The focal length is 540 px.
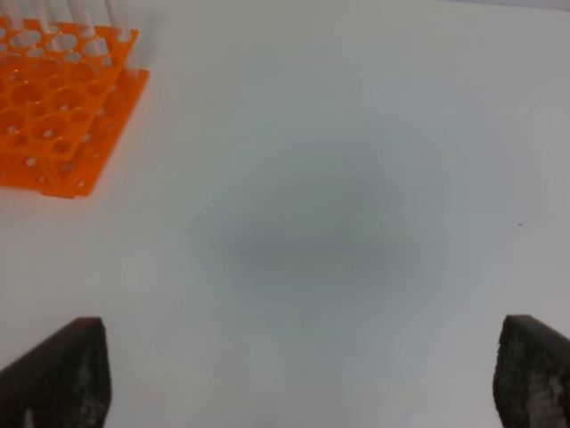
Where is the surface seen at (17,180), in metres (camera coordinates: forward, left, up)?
(0.465, 0.229, 0.029)

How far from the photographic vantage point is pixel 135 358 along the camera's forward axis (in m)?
0.379

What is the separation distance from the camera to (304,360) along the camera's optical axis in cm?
38.0

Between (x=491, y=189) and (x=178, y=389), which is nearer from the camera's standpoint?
(x=178, y=389)

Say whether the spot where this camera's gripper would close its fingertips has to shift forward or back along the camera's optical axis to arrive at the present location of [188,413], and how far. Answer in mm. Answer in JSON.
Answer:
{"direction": "forward", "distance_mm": 237}

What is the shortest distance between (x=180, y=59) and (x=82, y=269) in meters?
0.262

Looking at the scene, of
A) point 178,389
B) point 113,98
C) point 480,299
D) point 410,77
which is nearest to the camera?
point 178,389

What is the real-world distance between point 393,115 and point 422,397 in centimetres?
27.5

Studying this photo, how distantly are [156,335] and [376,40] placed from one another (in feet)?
1.313

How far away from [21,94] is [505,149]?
0.435 m

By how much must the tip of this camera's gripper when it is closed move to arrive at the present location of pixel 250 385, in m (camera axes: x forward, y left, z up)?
(0.249, 0.027, -0.086)

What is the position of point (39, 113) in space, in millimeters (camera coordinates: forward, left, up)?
(459, 207, 85)

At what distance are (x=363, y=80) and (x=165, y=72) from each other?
0.672 feet

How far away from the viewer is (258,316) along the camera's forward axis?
40.0cm

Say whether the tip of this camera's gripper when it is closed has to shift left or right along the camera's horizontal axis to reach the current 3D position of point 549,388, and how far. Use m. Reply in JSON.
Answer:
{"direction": "right", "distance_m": 0.045}

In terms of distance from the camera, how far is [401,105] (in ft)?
1.774

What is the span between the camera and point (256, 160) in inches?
19.39

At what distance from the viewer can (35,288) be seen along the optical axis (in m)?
0.409

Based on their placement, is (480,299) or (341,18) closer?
(480,299)

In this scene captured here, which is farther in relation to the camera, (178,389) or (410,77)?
(410,77)

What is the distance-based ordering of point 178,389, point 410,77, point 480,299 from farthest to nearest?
point 410,77 > point 480,299 > point 178,389

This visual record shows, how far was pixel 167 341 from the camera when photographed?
38.7 centimetres

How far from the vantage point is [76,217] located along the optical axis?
0.450 metres

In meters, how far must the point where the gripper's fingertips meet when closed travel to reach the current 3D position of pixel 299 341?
0.276

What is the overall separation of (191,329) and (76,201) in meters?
0.158

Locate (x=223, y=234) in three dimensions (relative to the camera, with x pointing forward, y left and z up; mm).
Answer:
(443, 51, -17)

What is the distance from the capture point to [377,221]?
1.490 feet
